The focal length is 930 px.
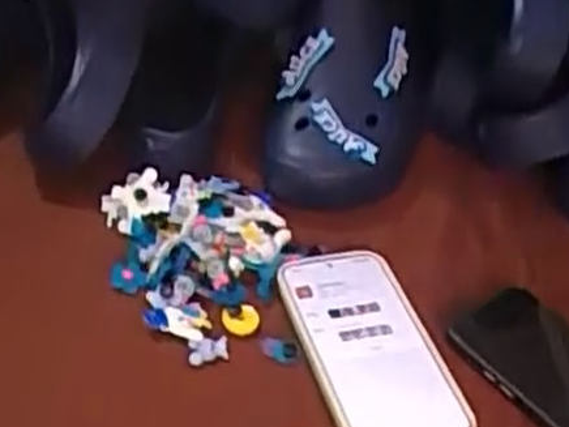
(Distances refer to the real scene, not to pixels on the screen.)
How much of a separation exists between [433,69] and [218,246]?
0.814 ft

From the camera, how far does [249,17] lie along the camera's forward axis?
758 mm

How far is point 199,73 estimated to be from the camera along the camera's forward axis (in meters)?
0.904

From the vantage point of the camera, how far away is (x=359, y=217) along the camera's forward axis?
29.26 inches

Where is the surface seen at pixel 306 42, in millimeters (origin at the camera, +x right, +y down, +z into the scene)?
(17, -138, 746)

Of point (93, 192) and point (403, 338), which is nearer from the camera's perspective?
point (403, 338)

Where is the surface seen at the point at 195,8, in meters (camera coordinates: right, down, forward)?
(-0.078, -0.179, 0.800)

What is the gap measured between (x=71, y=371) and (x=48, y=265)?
4.18 inches

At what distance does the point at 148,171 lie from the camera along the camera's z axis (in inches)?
28.66

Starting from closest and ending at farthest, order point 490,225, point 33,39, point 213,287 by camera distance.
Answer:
point 213,287 < point 490,225 < point 33,39

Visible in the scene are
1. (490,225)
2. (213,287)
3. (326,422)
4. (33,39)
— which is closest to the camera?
(326,422)

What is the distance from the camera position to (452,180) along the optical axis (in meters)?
0.745

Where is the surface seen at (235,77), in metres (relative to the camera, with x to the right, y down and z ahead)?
(-0.048, -0.133, 0.901)

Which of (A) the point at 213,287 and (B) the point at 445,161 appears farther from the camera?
(B) the point at 445,161

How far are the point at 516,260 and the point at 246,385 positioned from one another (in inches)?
8.97

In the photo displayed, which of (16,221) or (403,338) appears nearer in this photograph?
(403,338)

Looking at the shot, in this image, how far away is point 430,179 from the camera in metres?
0.740

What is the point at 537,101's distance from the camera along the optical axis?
2.408 feet

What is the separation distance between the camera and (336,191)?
29.04 inches

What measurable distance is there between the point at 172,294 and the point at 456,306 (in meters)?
0.219

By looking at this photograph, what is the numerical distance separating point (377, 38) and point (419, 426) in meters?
0.333

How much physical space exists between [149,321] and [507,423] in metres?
0.240

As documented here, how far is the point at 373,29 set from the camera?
2.529 feet
